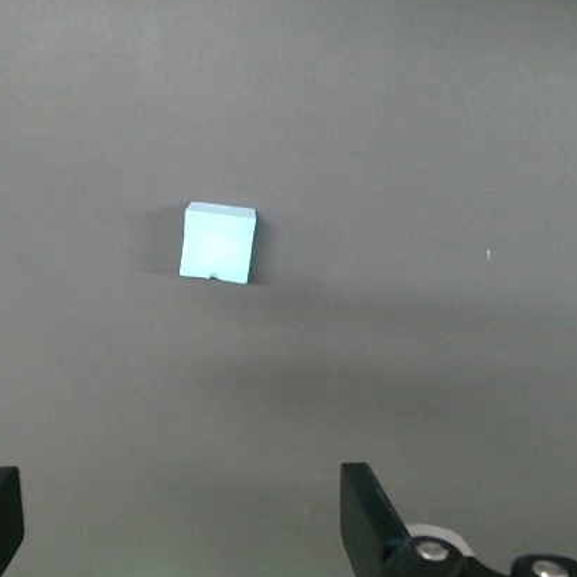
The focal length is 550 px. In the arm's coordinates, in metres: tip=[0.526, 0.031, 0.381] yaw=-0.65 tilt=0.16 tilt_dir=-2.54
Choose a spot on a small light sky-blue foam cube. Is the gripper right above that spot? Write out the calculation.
Small light sky-blue foam cube: pixel (218, 241)
Going straight down, the gripper lands at: (226, 269)
Gap right in the picture ≈ -0.006 m
Gap up in the picture ≈ 0.026 m
Picture right, in the arm's axes = (cos(yaw), sin(yaw)) = (cos(-0.65), sin(-0.65)) = (0.796, -0.605)
Picture up, in the arm's axes = (-sin(yaw), cos(yaw)) = (0.605, 0.796)
Move = gap right × picture right + gap up × picture up = -0.006 × (0.796, -0.605) + 0.026 × (0.605, 0.796) = (0.011, 0.024) m
Goal = tip + move = (0.526, 0.031) + (0.011, 0.024) = (0.537, 0.055) m
Length of the move = √(0.011² + 0.024²) = 0.026 m
Lined up (within 0.02 m)? 0.026 ≥ 0.02, so no
